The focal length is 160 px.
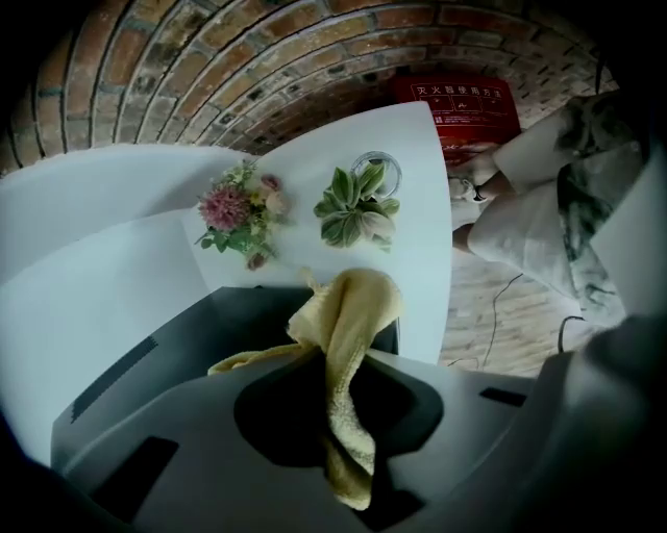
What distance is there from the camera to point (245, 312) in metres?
0.223

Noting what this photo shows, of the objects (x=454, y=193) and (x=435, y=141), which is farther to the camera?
(x=454, y=193)

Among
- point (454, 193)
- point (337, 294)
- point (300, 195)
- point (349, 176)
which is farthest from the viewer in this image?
point (454, 193)

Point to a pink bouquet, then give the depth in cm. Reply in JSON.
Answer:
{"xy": [236, 212], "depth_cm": 18.8}

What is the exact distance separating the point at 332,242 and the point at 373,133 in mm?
156

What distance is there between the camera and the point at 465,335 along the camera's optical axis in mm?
1049

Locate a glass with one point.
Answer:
(390, 175)

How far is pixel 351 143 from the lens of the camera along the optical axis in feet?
0.582

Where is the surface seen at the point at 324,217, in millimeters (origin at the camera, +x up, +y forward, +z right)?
(56, 169, -9)

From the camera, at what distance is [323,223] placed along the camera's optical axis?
0.546 ft

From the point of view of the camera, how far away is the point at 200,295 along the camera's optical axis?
383 millimetres

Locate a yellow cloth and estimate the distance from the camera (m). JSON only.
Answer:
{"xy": [349, 312], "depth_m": 0.094}

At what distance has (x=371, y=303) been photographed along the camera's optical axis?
0.093 m

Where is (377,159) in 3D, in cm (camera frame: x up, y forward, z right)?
(14.1, 17.7, 5.8)

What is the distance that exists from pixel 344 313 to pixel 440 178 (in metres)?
0.205

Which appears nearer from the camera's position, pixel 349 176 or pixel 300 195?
pixel 349 176

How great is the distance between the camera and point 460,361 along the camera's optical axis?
1174mm

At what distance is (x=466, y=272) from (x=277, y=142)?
128.1cm

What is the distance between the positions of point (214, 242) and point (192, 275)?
214 mm

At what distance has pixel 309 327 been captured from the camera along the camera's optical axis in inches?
3.84

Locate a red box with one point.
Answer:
(459, 103)
